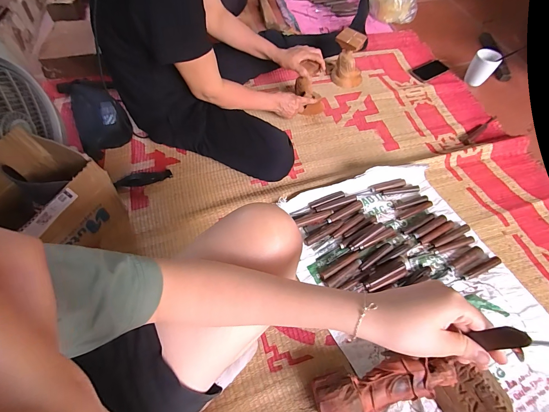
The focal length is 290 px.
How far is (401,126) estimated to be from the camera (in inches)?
37.94

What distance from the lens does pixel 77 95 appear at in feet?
2.954

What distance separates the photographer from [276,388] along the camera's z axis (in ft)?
1.864

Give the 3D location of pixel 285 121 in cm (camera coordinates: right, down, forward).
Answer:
(3.8, -28.7, 97.0)

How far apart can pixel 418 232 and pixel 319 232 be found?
257 mm

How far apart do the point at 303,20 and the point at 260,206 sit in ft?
4.177

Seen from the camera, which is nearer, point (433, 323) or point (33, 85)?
point (433, 323)

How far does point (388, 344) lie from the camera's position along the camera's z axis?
0.254m

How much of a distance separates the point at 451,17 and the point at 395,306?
5.464ft

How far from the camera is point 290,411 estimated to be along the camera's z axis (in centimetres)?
55.0

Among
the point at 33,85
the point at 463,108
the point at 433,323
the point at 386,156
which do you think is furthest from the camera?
the point at 463,108

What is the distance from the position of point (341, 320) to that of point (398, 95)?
102.3cm

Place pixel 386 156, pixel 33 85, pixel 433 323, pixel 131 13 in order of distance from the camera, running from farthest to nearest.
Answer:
pixel 386 156 > pixel 33 85 > pixel 131 13 > pixel 433 323

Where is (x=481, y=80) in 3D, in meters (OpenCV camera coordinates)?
(0.778, -0.470, 1.072)

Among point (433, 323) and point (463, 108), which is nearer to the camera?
point (433, 323)

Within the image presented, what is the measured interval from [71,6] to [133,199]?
978 millimetres

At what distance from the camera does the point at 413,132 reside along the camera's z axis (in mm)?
951

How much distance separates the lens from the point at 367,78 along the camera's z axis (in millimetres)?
1094

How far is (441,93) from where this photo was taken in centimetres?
106.3

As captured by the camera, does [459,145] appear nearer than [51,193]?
No

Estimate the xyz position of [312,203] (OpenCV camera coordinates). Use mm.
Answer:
(105, -6, 791)

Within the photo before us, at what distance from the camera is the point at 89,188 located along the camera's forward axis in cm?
59.4

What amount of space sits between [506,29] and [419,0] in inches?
17.49
